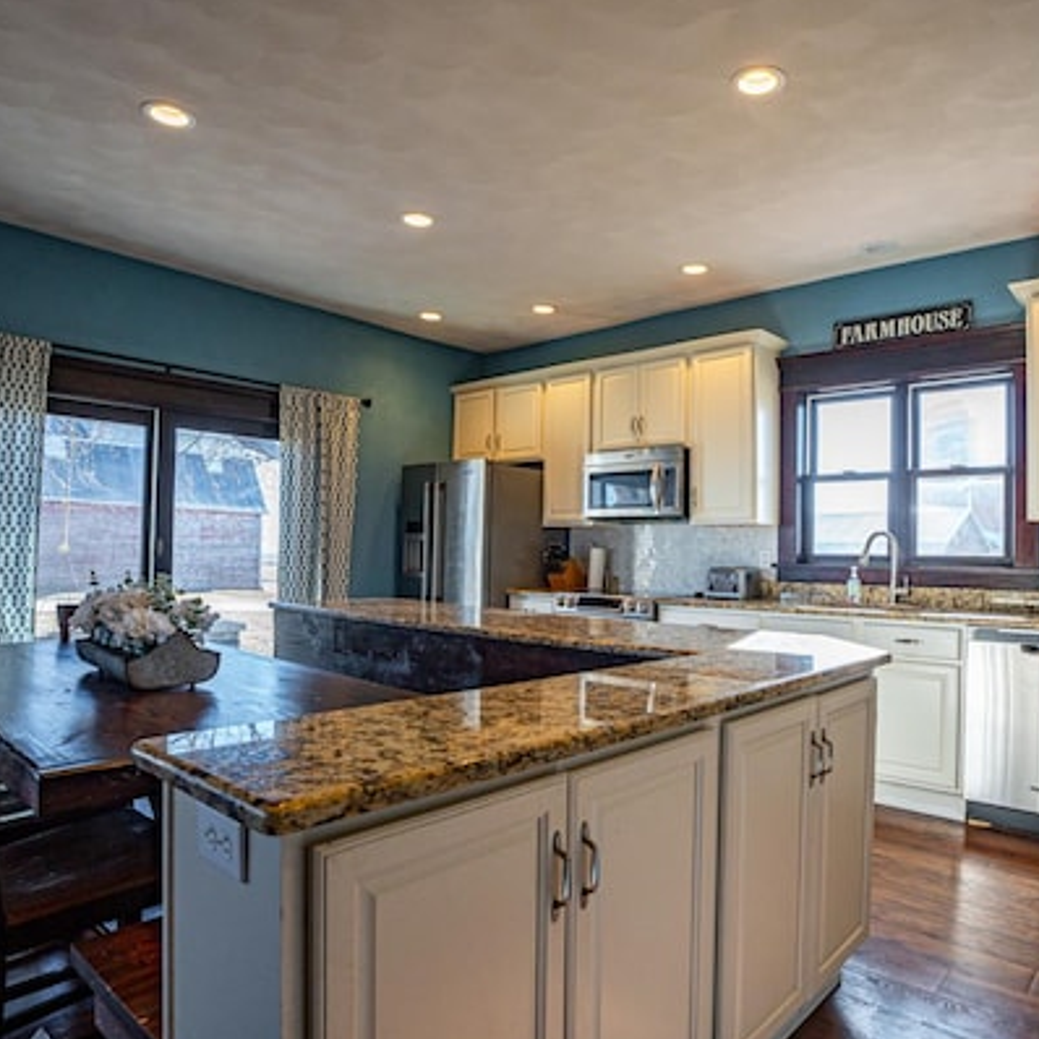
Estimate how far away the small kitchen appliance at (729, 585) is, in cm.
465.6
